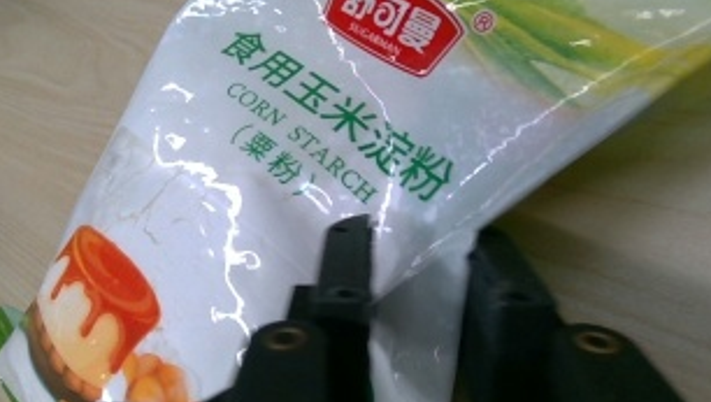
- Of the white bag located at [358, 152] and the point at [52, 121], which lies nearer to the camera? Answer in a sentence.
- The white bag located at [358, 152] is the nearer one.
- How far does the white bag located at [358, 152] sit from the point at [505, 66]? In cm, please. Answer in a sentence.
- The distance is about 3.4 centimetres.
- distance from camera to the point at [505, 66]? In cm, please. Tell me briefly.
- Approximately 9.9 centimetres.
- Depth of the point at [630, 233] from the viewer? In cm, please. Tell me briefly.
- Depth: 11.5 centimetres.
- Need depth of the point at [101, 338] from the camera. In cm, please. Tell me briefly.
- About 11.1 centimetres from the camera.
